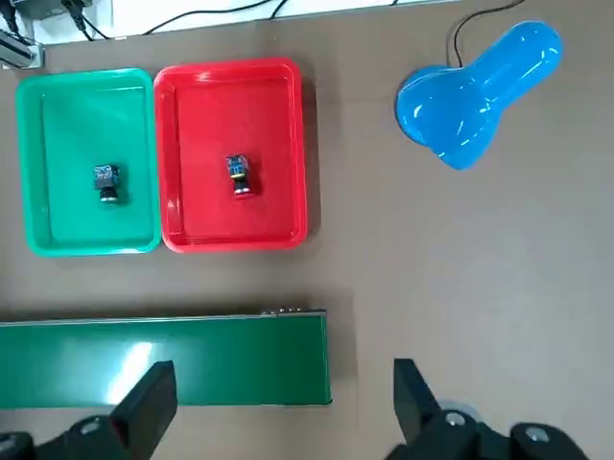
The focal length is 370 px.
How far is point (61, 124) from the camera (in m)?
0.70
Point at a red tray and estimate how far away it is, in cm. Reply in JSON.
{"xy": [274, 221], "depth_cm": 67.7}
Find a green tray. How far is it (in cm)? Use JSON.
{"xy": [58, 216], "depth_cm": 71.1}
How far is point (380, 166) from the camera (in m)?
0.66
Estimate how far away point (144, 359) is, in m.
0.64
